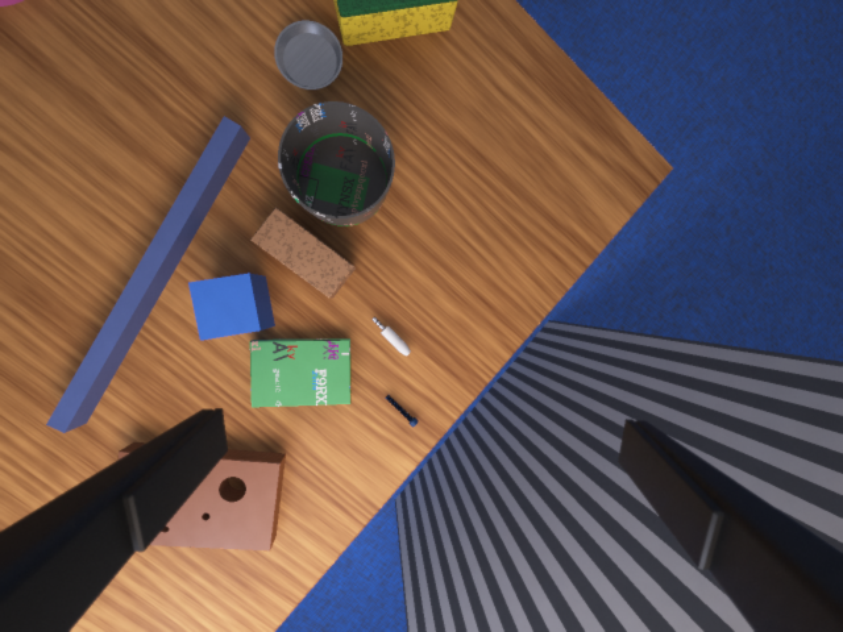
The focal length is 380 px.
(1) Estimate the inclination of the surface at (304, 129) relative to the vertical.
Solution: 4°
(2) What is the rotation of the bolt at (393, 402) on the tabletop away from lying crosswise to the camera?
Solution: 45°
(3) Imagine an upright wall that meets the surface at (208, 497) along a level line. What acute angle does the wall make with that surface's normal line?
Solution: 0°
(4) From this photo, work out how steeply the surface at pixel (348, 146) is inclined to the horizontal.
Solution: 0°
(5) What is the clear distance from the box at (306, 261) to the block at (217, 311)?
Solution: 1.9 cm
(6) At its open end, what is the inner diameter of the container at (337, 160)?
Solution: 7.9 cm
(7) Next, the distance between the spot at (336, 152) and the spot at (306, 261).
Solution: 9.9 cm
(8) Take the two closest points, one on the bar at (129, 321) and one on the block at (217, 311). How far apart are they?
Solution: 3.1 cm
